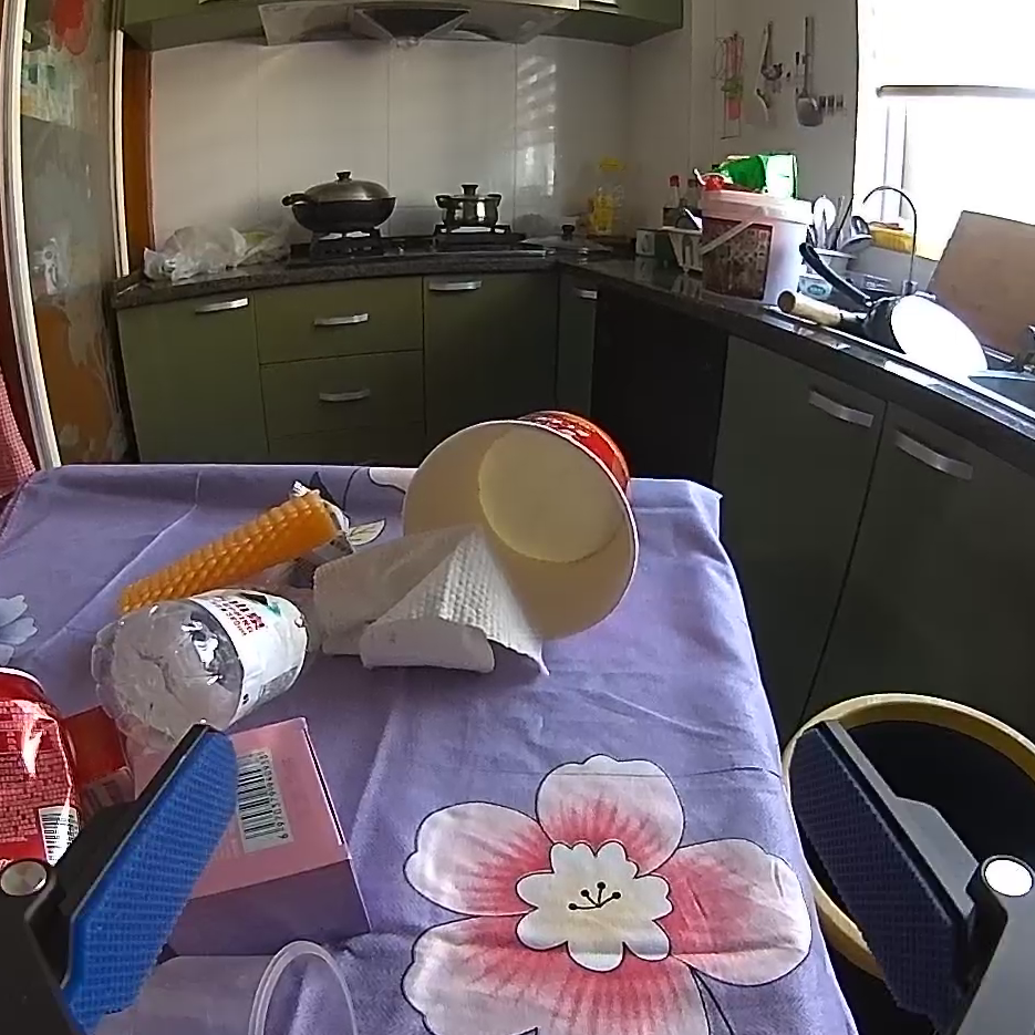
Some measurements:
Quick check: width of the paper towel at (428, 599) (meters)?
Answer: 0.070 meters
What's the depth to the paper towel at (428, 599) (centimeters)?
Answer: 33.3 centimeters
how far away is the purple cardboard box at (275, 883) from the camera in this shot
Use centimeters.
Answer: 19.7 centimeters
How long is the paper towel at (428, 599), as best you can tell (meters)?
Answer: 0.114 meters
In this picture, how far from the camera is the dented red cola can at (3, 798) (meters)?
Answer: 0.190 meters
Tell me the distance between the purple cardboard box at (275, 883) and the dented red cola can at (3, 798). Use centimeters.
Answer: 11.1 centimeters
